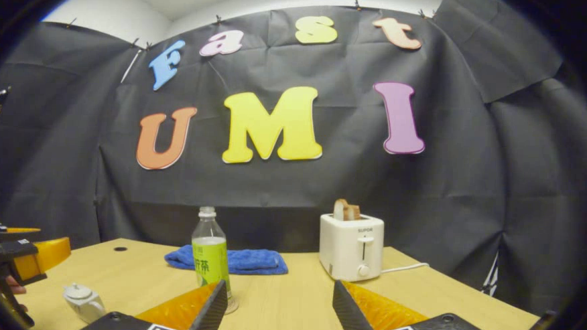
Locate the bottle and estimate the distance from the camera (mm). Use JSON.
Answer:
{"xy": [210, 256], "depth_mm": 299}

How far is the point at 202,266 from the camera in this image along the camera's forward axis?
0.294m

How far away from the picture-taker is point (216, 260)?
303 millimetres

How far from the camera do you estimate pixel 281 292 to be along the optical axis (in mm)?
378

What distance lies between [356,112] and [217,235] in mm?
627

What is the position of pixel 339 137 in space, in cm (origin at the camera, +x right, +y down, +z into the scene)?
(15.4, -10.7, 70.6)

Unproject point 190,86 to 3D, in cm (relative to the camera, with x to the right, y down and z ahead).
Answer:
(-47.7, -43.9, 87.8)

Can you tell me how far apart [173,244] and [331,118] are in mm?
803

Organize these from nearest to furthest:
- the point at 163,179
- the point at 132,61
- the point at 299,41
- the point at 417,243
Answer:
the point at 417,243 < the point at 163,179 < the point at 299,41 < the point at 132,61

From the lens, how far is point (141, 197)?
74.3cm

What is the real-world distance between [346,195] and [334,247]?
0.831ft

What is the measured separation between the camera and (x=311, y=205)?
66.8cm

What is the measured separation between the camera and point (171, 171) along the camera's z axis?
75.5 cm

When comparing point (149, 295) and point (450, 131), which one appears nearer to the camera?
point (149, 295)

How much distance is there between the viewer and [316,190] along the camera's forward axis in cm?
67.7

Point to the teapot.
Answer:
[82,300]

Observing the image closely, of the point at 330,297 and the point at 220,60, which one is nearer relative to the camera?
the point at 330,297

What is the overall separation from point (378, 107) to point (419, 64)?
13.95 inches

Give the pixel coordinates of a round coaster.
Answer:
(232, 306)

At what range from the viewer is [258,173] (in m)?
0.713
